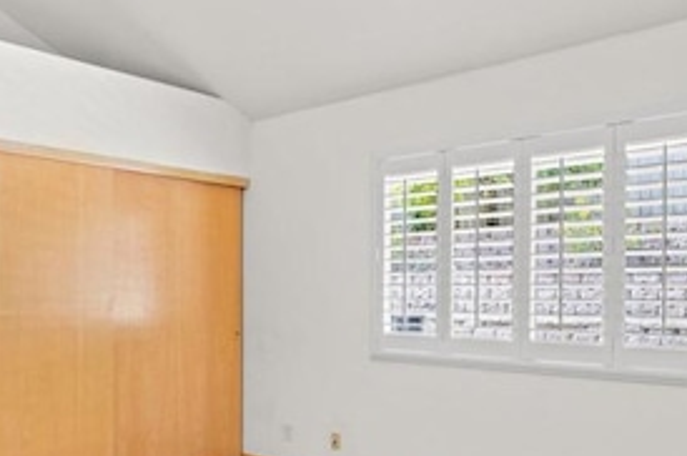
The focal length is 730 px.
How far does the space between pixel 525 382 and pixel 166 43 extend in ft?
9.60

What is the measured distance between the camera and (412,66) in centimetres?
432

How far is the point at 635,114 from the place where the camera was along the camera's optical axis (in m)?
3.68

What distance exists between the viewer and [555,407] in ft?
12.5

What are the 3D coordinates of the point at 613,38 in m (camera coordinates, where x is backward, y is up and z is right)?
(-3.80, 0.88, 1.26)

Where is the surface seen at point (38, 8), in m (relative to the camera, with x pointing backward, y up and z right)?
(-4.62, 1.38, -1.95)

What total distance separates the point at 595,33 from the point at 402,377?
2096 millimetres

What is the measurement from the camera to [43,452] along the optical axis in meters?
3.85

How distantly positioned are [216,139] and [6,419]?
2341 millimetres

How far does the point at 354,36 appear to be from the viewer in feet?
13.7

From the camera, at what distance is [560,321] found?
3.83 m

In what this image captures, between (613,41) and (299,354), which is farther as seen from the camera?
(299,354)

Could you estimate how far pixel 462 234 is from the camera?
4248 mm

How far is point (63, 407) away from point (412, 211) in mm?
2354

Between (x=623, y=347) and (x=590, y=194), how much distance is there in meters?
0.76

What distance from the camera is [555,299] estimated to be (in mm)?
3858

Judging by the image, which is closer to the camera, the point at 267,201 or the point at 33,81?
the point at 33,81

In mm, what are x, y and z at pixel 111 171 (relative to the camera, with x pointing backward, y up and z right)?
(-4368, 335, -1425)

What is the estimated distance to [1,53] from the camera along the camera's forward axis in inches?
150

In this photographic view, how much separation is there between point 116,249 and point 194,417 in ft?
4.26
